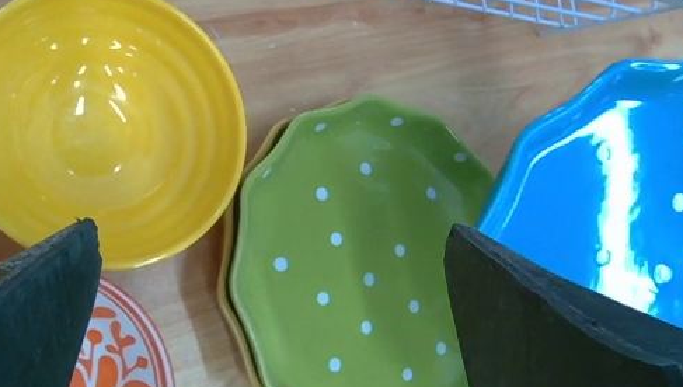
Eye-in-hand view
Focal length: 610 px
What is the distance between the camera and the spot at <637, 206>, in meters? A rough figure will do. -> The spot at <637, 206> sits about 0.27 m away.
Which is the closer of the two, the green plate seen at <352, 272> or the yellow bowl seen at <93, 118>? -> The yellow bowl, by the look of it.
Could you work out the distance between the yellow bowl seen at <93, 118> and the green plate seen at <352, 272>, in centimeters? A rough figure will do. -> Best guess: 16 cm.
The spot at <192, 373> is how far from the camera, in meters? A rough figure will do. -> Somewhere near 0.30 m.
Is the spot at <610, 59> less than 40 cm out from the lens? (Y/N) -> N
